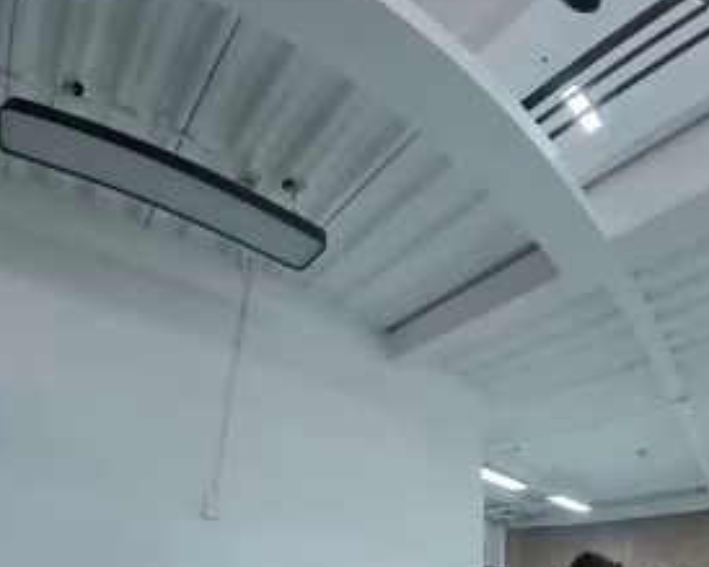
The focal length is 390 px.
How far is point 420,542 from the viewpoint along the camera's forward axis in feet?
6.116

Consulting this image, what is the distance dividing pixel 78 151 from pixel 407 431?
6.725 feet

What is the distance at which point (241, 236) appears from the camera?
1366 mm

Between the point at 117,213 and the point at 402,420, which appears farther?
the point at 402,420

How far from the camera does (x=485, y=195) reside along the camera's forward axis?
1.678m

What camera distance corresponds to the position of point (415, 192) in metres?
1.681

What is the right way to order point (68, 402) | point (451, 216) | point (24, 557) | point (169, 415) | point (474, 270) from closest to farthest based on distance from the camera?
point (24, 557) → point (68, 402) → point (169, 415) → point (451, 216) → point (474, 270)

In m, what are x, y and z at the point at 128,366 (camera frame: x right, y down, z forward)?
(-0.846, 0.275, 1.296)

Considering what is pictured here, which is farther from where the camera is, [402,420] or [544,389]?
[544,389]

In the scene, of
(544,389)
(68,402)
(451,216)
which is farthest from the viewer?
(544,389)

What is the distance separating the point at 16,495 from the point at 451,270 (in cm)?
206.9

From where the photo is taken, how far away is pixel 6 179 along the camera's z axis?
53.15 inches

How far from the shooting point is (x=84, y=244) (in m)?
1.442

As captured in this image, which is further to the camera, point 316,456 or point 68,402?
point 316,456

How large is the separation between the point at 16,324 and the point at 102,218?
65.0 cm

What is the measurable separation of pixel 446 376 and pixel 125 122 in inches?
92.83

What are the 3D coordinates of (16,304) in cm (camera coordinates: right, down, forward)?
(-121.3, -1.6, 112.3)

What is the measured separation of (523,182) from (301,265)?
80.9 centimetres

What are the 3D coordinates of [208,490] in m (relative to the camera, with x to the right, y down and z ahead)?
(-0.527, 0.763, 1.247)

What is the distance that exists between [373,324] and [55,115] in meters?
1.891

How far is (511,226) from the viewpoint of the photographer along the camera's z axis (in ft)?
5.902

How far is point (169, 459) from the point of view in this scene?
3.978 ft

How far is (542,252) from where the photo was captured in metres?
1.856
